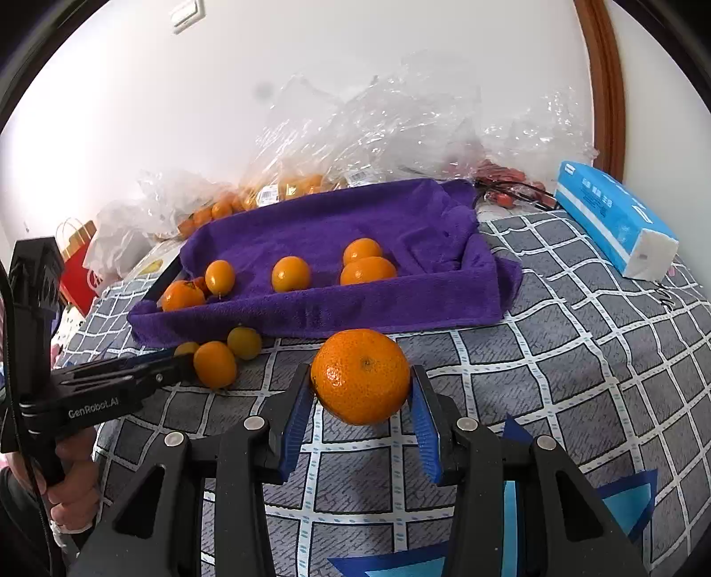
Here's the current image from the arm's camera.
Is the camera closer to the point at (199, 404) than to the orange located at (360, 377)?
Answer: no
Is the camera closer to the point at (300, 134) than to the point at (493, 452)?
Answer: no
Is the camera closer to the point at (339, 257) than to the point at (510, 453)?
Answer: no
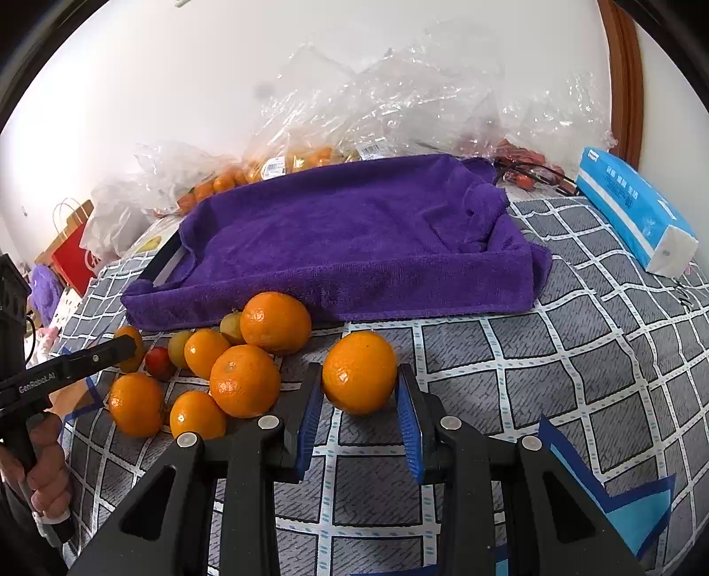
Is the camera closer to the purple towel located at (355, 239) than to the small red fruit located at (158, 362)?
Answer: no
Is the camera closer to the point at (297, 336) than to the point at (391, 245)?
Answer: yes
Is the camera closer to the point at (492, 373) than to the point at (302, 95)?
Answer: yes
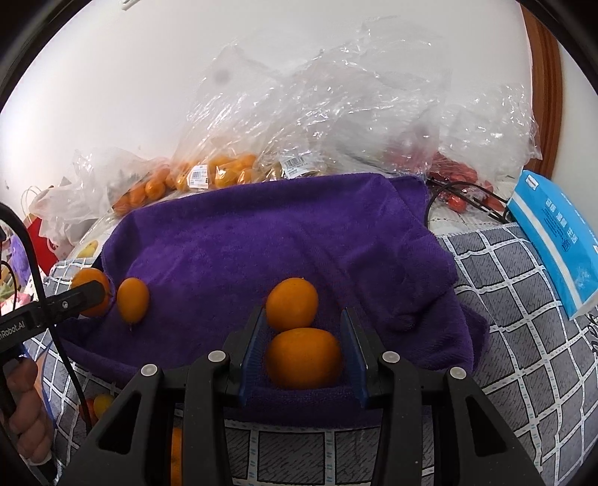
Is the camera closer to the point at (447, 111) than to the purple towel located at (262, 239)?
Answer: no
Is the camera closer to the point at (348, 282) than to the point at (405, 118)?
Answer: yes
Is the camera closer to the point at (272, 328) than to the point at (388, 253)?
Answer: yes
